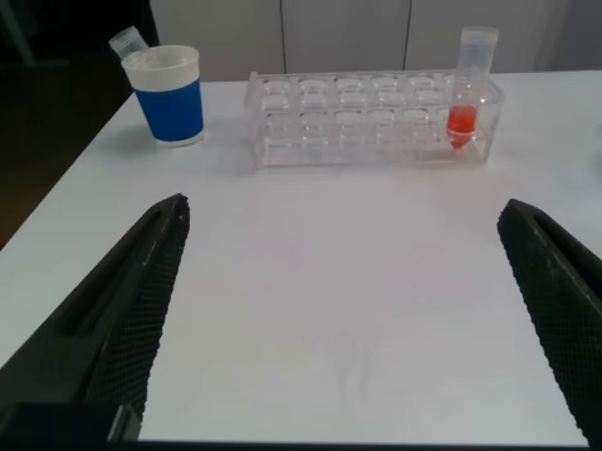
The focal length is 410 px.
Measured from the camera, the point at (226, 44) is 121.2cm away.
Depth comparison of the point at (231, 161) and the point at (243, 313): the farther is the point at (231, 161).
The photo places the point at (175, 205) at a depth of 11.1cm.
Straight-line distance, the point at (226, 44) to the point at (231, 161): 92.3cm.
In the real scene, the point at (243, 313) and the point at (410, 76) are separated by 29.6cm, point to point.
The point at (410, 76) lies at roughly 41.5cm from the camera.
